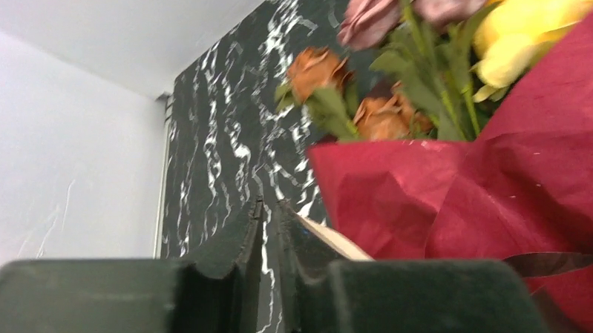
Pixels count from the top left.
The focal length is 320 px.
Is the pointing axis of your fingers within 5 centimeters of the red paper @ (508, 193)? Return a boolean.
false

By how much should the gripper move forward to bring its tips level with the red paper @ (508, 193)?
around 0.7 centimeters

